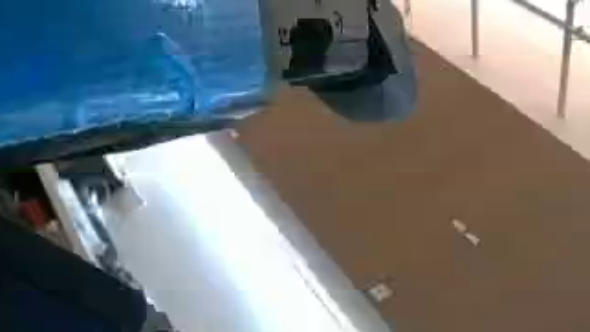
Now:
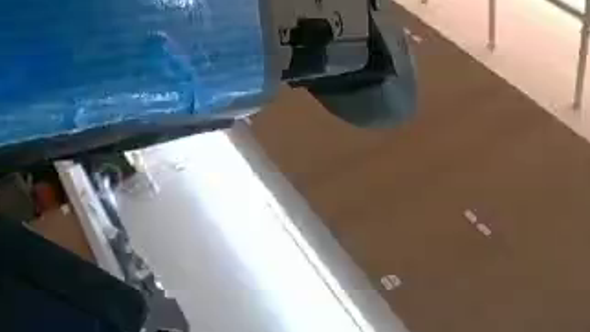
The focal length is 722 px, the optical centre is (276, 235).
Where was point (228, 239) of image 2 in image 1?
[216, 252]
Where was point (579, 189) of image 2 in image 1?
[565, 196]
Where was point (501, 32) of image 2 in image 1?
[483, 42]
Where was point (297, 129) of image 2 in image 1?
[284, 141]
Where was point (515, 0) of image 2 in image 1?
[497, 11]
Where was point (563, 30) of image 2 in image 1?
[545, 39]
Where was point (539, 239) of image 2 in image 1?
[527, 246]
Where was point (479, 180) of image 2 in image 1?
[466, 189]
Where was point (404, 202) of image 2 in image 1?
[392, 212]
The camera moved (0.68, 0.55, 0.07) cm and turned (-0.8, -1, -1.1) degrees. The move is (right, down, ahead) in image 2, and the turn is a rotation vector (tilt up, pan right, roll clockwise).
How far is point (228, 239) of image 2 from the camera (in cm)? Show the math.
Same point in image 1: (216, 252)
Lens distortion: small
With the camera's turn undone = (216, 252) rotated by (0.8, 1, 1.1) degrees = (228, 241)
Shift in y = 241 - 239 = 2 px, too small to triangulate
Estimated depth ≈ 275.7 cm
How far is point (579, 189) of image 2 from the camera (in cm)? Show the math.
Same point in image 1: (565, 196)
Lens distortion: small
With the camera's turn undone = (565, 196) rotated by (0.8, 1, 1.1) degrees = (581, 191)
Shift in x = 581 - 579 = 2 px, too small to triangulate
Estimated depth ≈ 214.9 cm
